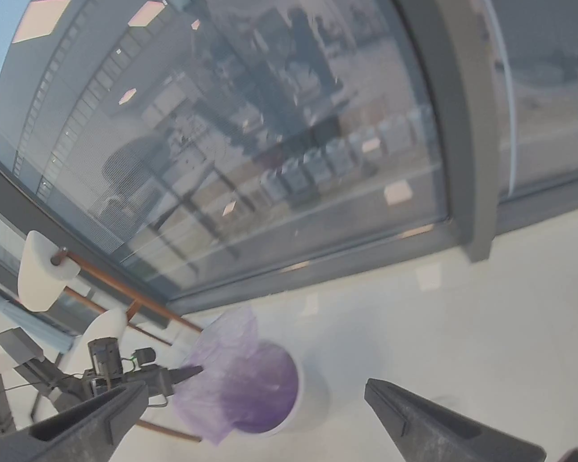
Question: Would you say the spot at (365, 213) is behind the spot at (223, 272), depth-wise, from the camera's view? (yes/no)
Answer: no

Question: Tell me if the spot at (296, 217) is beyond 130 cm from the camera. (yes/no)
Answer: no

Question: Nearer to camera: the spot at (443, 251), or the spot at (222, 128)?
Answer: The spot at (222, 128) sits closer.

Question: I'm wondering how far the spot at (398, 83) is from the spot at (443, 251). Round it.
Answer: Best guess: 50 cm.

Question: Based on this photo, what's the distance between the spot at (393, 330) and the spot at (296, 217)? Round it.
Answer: That's roughly 46 cm.

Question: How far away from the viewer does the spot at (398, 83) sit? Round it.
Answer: Approximately 48 cm.

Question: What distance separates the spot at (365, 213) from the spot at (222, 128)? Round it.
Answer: Somewhere around 49 cm.

